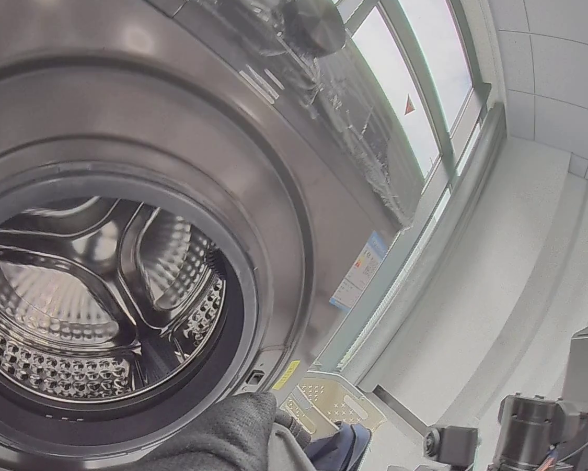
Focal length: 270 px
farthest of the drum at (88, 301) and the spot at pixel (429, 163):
spot at pixel (429, 163)
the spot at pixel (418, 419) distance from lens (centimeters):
182
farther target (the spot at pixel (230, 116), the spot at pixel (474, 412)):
spot at pixel (474, 412)
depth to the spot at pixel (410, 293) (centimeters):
203
